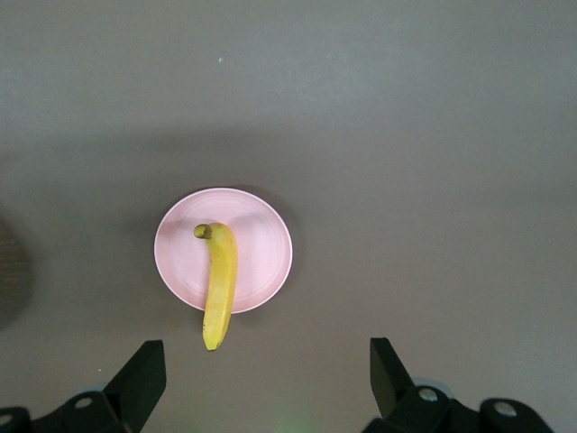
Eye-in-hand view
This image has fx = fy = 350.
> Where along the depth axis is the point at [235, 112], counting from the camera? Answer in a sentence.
Along the camera's viewing axis, the point at [235, 112] is 46.6 cm out.
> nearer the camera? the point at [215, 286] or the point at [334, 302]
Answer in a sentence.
Between the point at [215, 286] and the point at [334, 302], the one closer to the camera is the point at [215, 286].
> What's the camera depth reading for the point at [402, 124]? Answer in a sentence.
From the lens, the point at [402, 124] is about 48.5 cm away.
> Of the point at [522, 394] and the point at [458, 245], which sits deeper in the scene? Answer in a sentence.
Between the point at [458, 245] and the point at [522, 394], the one that lies farther from the camera is the point at [522, 394].
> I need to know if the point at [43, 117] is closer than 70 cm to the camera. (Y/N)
Y
